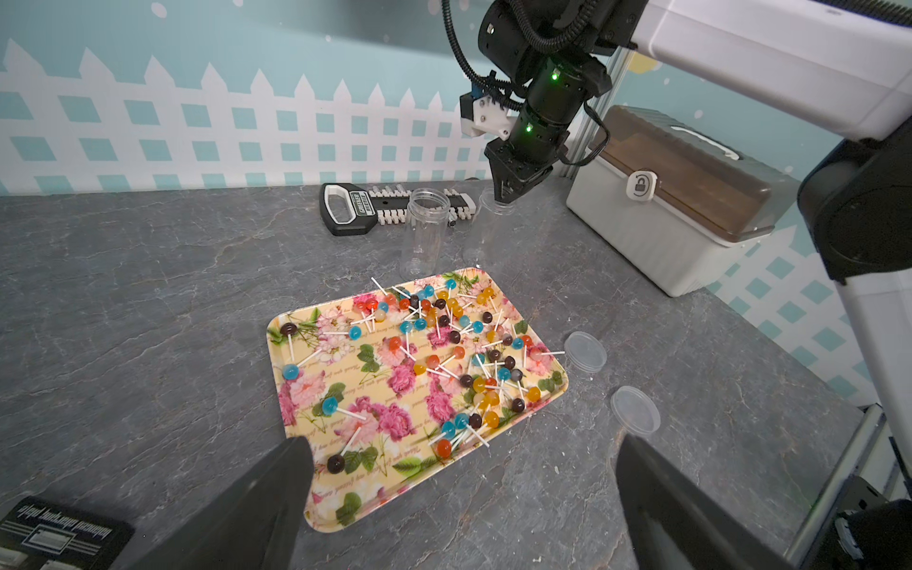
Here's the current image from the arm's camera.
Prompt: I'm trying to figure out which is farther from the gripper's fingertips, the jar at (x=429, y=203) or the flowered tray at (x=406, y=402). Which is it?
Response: The jar

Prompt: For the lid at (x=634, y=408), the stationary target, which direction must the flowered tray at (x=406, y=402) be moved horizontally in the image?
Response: Right

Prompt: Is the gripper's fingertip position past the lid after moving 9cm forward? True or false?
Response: False

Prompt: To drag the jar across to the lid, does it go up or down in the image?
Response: Down

